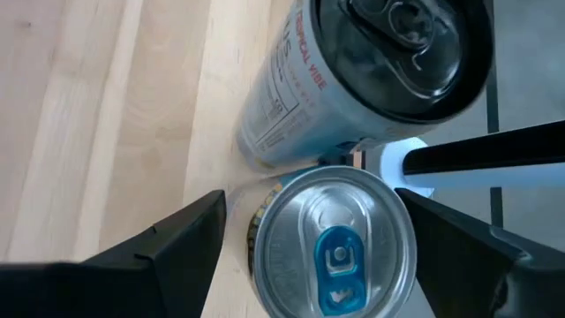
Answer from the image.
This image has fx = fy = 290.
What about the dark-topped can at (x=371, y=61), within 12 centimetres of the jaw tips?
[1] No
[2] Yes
2

